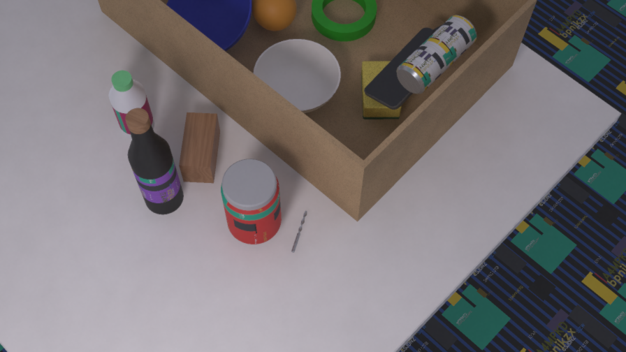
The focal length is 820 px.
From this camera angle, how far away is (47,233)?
124.4 centimetres

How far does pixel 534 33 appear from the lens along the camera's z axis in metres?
2.62

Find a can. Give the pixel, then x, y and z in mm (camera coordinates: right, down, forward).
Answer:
[437,54], at (183, -179, 1209)

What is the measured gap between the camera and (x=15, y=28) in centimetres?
142.7

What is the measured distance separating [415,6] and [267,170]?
486mm

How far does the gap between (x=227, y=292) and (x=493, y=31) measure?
60.9 cm

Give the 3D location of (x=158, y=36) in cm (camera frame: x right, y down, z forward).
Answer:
(-24.9, -22.5, 132.6)

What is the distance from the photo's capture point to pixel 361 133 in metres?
1.33

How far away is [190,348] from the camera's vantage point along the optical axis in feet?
3.81

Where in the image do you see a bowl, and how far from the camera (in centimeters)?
(300, 72), 137.7 centimeters

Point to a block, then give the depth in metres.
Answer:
(200,147), 1.255 metres

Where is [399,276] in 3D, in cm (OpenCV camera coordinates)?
(12.8, 14.8, 121.4)

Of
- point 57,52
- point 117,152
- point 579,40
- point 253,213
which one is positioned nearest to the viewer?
point 253,213

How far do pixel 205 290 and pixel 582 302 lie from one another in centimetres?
133.2

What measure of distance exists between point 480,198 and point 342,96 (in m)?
0.28

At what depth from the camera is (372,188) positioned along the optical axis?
1204 mm

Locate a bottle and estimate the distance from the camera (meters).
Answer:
(153, 165), 1.132 meters

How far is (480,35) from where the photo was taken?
138.9 centimetres

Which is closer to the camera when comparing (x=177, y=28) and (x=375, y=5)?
(x=177, y=28)

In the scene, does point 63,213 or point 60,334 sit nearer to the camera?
point 60,334

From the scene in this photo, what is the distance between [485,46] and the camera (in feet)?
3.95
